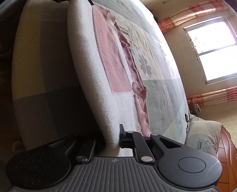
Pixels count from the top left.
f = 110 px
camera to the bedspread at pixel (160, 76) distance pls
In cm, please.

The depth is 55.7cm.

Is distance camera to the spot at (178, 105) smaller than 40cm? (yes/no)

no

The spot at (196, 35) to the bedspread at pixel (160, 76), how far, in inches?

Just about 95.9in.

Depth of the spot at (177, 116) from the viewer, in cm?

Somewhere near 67.8cm.

